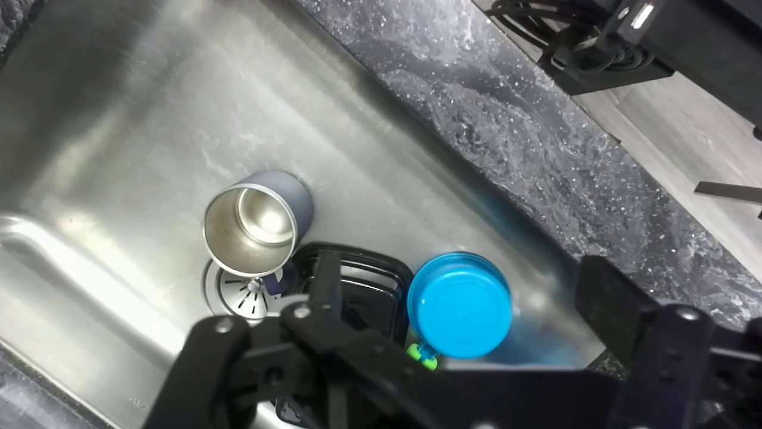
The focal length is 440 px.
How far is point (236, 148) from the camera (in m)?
0.476
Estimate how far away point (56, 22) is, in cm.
38.4
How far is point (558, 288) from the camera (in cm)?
47.6
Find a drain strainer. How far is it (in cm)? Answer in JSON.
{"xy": [236, 294], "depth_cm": 51.0}
